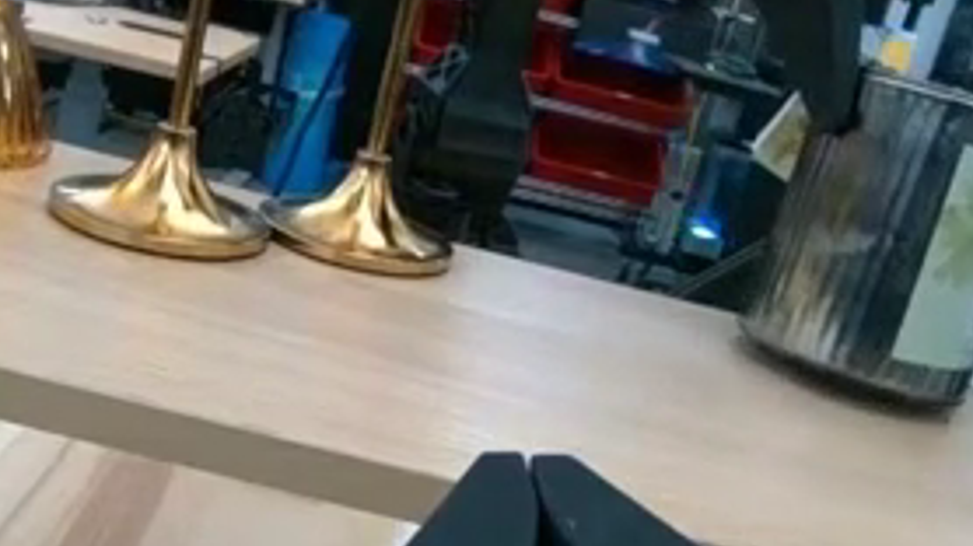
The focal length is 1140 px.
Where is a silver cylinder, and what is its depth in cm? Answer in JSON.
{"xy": [922, 190], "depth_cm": 32.8}
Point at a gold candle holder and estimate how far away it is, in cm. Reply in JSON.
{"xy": [355, 232], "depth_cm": 36.8}
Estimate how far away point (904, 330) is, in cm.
33.4
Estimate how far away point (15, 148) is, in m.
0.373
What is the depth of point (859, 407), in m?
0.358
